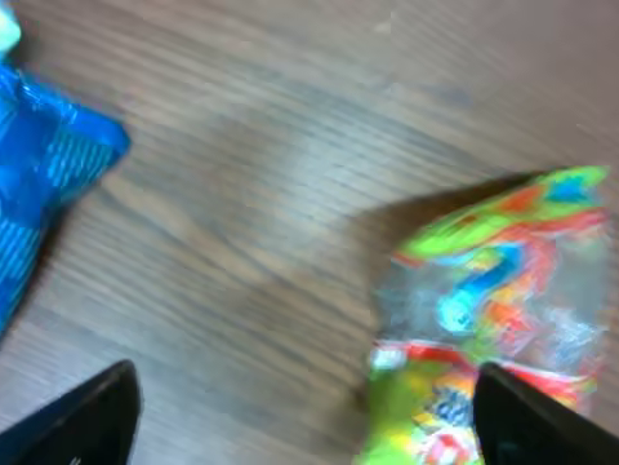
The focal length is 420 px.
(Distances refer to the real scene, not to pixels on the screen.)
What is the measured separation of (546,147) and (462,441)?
0.517 ft

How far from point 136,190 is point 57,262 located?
5.1 centimetres

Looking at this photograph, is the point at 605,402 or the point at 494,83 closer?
the point at 494,83

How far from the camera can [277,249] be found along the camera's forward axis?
0.696 ft

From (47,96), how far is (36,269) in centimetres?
8.2

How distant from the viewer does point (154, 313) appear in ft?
0.679

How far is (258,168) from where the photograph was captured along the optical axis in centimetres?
20.6

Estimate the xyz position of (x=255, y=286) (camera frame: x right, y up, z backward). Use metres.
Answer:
(-0.027, -0.027, -0.212)

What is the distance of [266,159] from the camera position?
20.6 cm

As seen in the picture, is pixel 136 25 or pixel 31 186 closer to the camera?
pixel 31 186

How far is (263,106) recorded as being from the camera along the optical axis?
0.665ft

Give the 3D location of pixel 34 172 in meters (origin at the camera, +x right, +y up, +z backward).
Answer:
(-0.106, 0.023, -0.159)

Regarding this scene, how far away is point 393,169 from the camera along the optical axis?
8.50 inches

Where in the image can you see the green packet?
[495,297]

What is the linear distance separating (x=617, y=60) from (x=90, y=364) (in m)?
0.319

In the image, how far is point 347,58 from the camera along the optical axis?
0.206 metres

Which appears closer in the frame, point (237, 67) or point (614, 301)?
point (237, 67)

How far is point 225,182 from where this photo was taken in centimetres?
20.5
